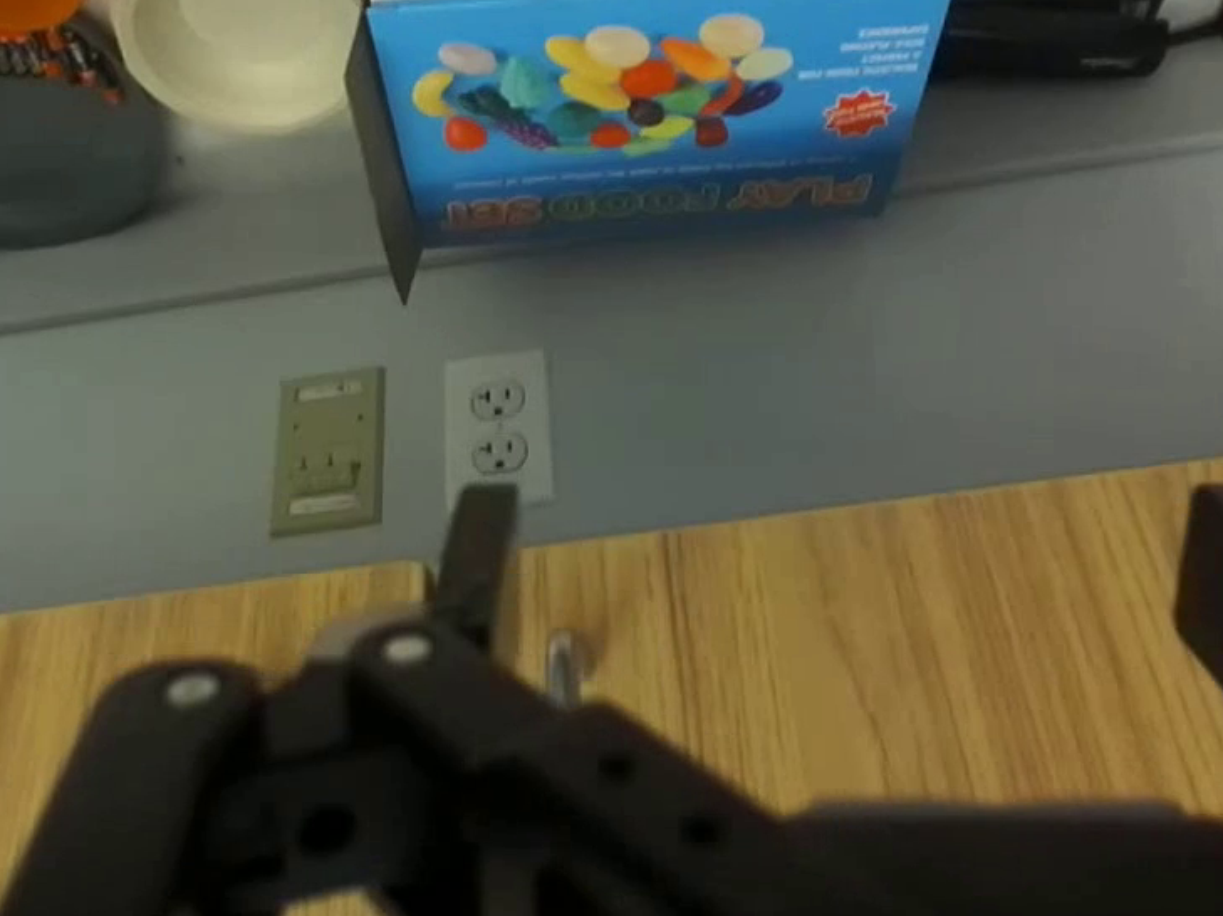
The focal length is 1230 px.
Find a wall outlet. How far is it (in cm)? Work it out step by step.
Position in the image: (497, 403)
Opposite edges: (444, 431), (548, 427)
Size in the image = sqrt((548 - 444)^2 + (431 - 427)^2) = 104 px
True size ≈ 6.5 cm
Distance = focal length * true size / size in the image = 1230 * 6.5 / 104 = 76.9 cm
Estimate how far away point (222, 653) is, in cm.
32.1
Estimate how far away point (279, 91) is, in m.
0.80
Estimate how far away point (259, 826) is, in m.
0.11
